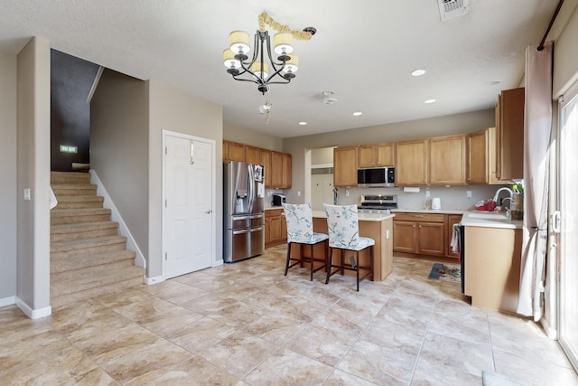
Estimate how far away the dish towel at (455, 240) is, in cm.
326.2
